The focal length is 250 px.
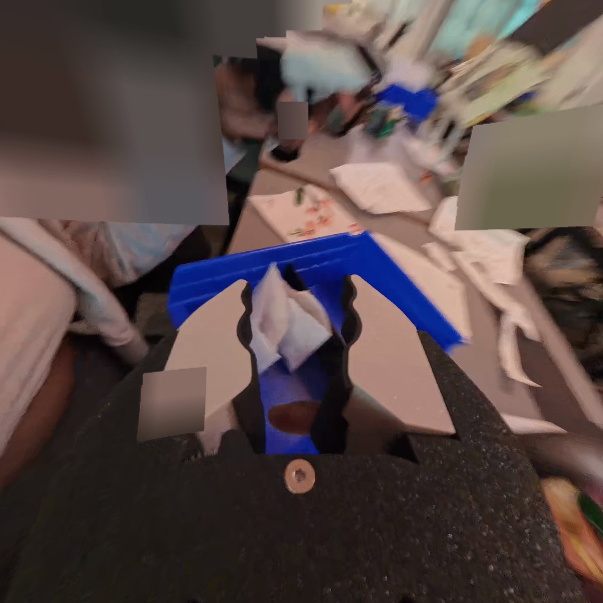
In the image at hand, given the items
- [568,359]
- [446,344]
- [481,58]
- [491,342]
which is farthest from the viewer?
[481,58]

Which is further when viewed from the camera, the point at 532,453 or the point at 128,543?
the point at 532,453

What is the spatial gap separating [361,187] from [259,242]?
0.362 metres

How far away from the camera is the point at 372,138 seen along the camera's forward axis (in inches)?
36.41

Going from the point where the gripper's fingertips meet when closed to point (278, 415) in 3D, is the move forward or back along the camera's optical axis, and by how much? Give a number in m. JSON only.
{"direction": "forward", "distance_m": 0.129}

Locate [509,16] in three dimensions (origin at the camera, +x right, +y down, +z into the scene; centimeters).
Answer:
(408.0, -559.4, 496.0)

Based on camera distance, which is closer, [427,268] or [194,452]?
[194,452]

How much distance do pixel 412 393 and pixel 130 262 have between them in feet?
1.196

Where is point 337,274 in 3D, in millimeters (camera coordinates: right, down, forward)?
(64, -47, 445)

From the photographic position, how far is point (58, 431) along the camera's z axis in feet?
0.825

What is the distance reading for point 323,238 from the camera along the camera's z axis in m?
0.345

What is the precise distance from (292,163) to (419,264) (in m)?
0.391

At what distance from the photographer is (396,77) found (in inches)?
50.61

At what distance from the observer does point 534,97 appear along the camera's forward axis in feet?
11.771

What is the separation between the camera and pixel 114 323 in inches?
12.53

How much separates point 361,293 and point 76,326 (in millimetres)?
361

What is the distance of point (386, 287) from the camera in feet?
1.268

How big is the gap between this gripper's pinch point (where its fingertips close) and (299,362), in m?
0.187

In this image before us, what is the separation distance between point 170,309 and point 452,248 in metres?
0.674

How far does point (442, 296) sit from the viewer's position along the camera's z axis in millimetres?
523

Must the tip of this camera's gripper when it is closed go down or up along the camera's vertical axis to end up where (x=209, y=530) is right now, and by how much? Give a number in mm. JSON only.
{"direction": "down", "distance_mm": 49}

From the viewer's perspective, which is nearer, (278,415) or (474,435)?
(474,435)

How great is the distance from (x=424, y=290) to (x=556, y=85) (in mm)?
6262

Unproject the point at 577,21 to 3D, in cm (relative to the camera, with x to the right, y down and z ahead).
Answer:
(72.4, -73.4, 66.4)

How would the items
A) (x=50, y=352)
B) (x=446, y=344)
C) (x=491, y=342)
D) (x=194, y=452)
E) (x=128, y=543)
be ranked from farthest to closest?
(x=491, y=342) → (x=446, y=344) → (x=50, y=352) → (x=194, y=452) → (x=128, y=543)

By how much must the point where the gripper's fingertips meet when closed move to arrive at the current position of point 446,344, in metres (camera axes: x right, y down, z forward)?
(0.193, 0.067, 0.192)

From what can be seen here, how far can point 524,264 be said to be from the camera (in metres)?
2.340
